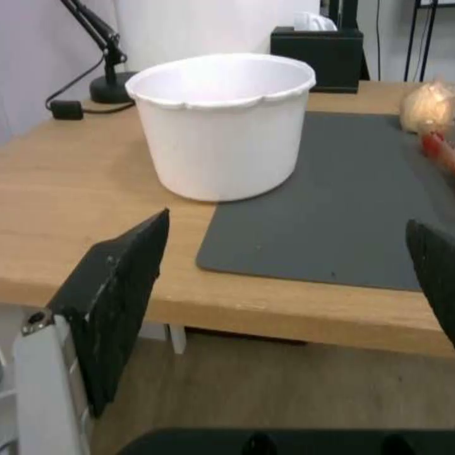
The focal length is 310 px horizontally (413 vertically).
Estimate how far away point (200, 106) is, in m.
0.291
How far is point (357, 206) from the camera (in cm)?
34.7
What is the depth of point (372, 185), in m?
0.379
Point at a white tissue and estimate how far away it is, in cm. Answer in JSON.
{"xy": [306, 21], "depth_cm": 70.7}
